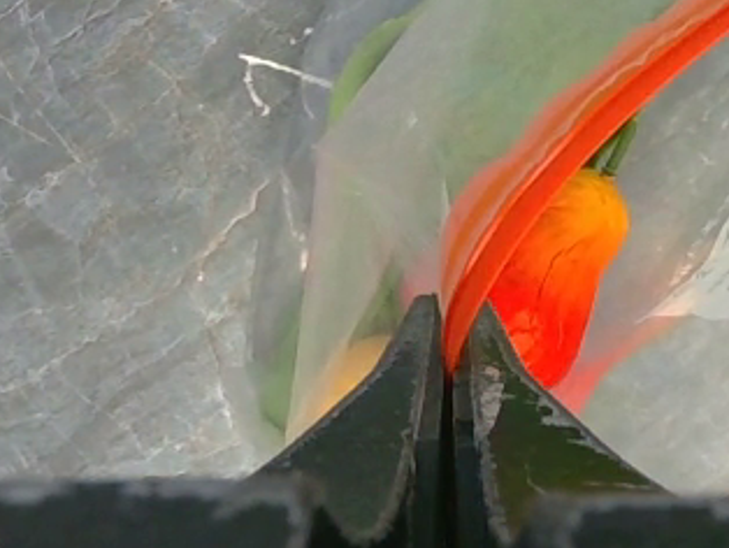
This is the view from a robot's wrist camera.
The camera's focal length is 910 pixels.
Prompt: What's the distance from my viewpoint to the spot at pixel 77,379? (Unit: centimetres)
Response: about 37.0 centimetres

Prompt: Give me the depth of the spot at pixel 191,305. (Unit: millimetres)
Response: about 363 millimetres

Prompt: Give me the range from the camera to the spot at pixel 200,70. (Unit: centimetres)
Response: about 35.2 centimetres

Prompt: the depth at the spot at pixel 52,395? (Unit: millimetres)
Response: about 371 millimetres

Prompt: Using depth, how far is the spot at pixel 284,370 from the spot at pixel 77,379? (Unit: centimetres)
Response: about 8.0 centimetres

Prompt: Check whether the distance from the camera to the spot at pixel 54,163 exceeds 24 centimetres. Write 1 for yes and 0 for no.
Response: 1

